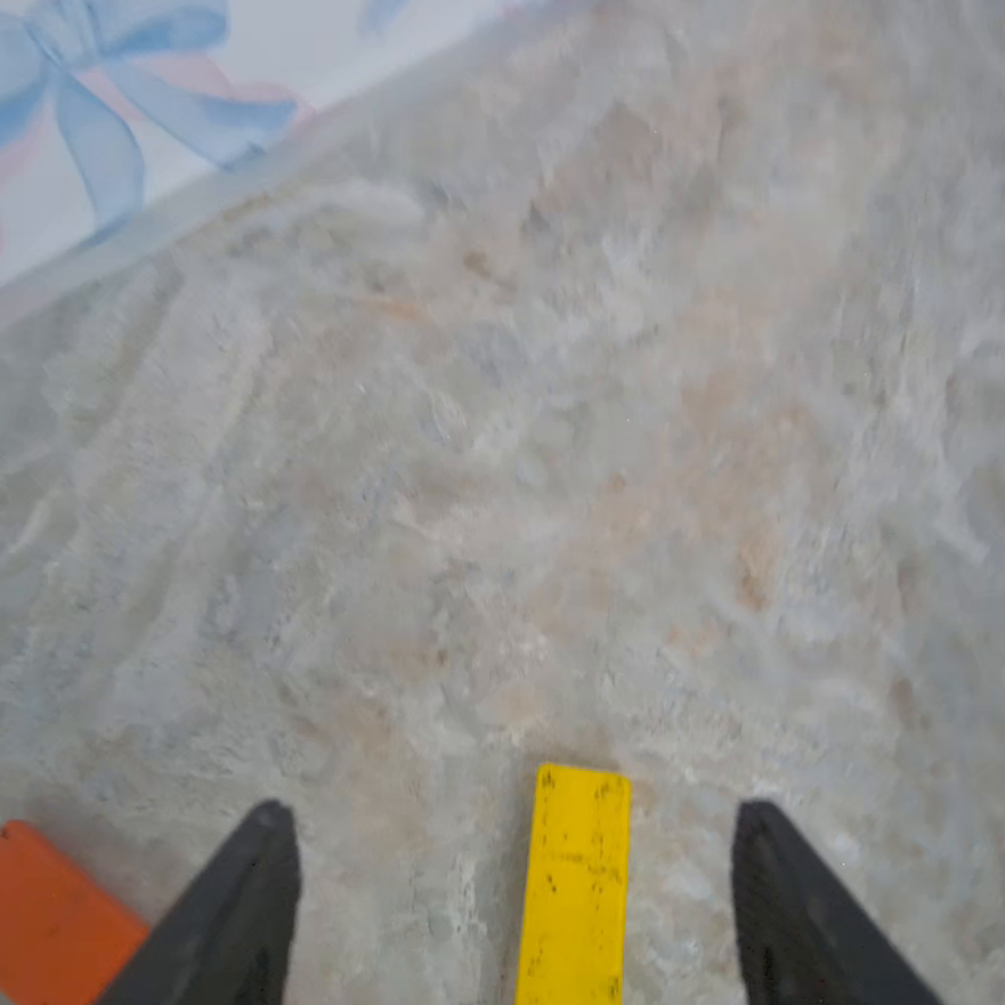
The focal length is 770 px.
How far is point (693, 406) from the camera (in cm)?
32.1
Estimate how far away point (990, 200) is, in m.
0.380
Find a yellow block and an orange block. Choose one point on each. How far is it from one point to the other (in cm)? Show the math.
Yellow block: pixel (572, 910), depth: about 22.2 cm
Orange block: pixel (31, 924), depth: about 21.8 cm
Offset in the image plane: about 15.4 cm
Depth offset = 22.2 - 21.8 = 0.4 cm
Total distance = sqrt(offset in the image plane^2 + depth offset^2) = sqrt(15.4^2 + 0.4^2) = 15.4 cm
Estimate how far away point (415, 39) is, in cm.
44.3
